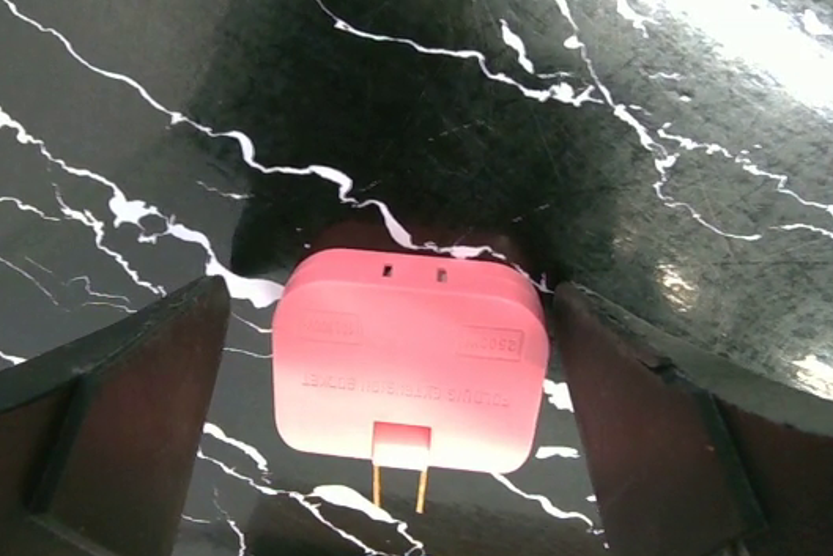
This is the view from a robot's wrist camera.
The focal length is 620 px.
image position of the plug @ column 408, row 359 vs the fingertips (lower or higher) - Lower.
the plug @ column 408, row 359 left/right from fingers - Right 0.004 m.
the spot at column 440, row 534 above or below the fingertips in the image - Below.
